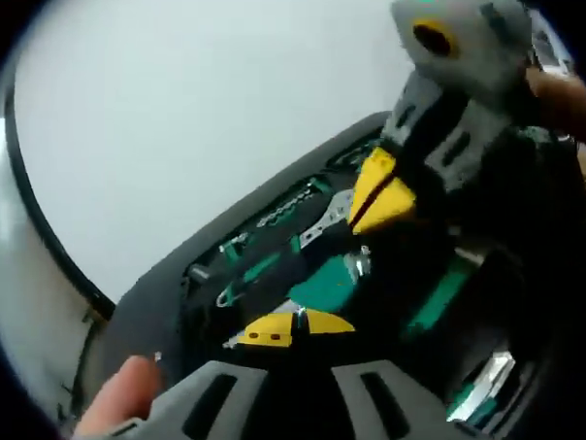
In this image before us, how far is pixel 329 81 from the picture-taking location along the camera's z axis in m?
0.58

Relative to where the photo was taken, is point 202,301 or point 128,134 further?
point 128,134

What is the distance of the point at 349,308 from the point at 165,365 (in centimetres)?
23.6

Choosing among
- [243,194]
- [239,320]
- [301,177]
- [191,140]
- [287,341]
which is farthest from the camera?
[243,194]

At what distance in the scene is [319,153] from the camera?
0.49 m

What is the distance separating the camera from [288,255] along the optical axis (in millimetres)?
203

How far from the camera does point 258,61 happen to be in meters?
0.48

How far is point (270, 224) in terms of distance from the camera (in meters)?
0.28

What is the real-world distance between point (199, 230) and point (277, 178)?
27.3 centimetres

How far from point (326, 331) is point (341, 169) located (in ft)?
0.90

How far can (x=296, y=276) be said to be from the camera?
17.6 centimetres

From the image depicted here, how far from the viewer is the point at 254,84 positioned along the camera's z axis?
0.50 m

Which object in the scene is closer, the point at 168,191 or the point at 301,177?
the point at 301,177

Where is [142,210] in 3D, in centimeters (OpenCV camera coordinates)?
(-43.8, -2.8, 48.0)

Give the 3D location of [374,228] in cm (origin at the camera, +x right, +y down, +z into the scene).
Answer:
(5.2, 0.6, 12.3)

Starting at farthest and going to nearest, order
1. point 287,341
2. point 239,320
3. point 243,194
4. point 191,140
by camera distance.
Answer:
point 243,194
point 191,140
point 239,320
point 287,341

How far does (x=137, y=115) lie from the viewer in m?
0.39

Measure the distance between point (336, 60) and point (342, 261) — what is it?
73.5cm

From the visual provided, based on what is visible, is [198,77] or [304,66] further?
[304,66]

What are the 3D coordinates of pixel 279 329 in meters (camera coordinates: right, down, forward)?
(-0.006, 0.048, 0.081)

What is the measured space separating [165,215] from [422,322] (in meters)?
0.62

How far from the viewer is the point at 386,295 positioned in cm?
11.7

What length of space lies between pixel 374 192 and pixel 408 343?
97 mm
